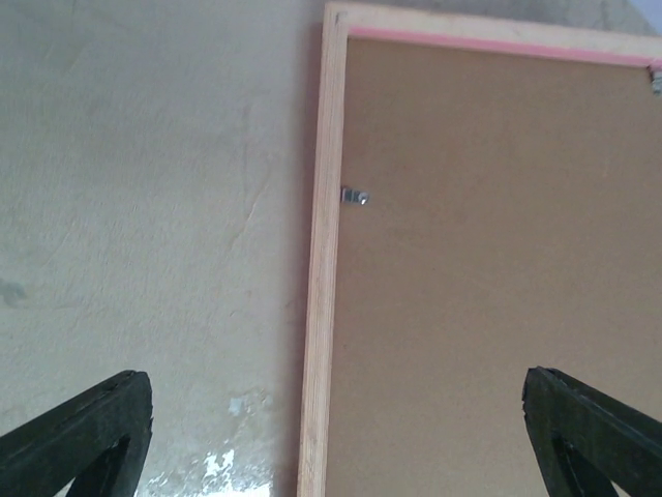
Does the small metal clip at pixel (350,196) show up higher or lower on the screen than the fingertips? In the photo, the small metal clip at pixel (350,196) appears higher than the fingertips.
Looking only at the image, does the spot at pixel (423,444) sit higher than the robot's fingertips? No.
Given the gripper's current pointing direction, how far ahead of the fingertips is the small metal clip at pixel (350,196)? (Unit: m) The small metal clip at pixel (350,196) is 0.172m ahead.
